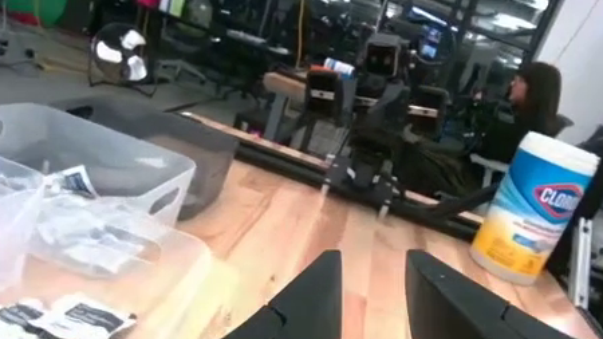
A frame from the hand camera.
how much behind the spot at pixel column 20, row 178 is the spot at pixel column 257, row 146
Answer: 0.47 m
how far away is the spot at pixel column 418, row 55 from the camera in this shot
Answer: 0.60 m
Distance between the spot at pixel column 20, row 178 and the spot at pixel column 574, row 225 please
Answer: 0.74 m
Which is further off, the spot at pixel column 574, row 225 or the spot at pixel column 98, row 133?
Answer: the spot at pixel column 574, row 225
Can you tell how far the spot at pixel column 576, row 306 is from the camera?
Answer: 0.60 m
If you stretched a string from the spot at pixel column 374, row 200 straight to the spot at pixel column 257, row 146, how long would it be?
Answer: 0.24 m
